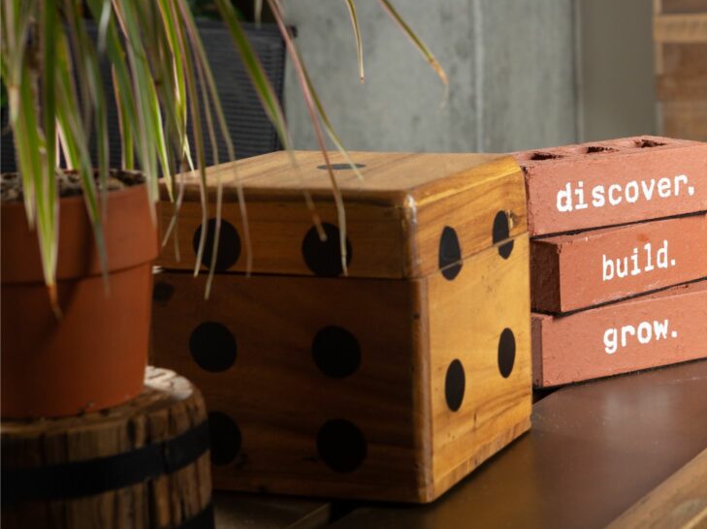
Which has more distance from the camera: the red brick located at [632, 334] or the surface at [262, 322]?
red brick located at [632, 334]

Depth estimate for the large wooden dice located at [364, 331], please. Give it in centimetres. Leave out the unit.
177.0

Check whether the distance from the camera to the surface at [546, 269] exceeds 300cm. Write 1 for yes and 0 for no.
0

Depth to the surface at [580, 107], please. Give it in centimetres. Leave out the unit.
562.9

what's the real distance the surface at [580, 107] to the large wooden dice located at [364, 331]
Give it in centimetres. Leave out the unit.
388.7

